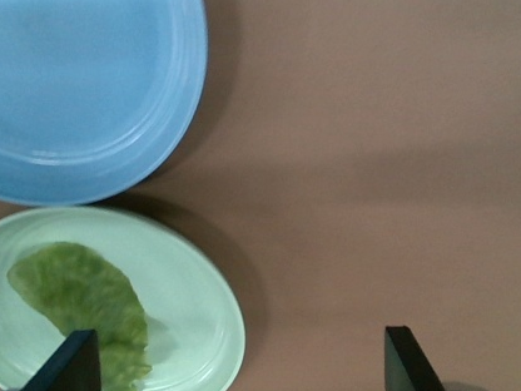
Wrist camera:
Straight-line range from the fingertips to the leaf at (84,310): 201 millimetres.
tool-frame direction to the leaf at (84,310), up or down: Down.
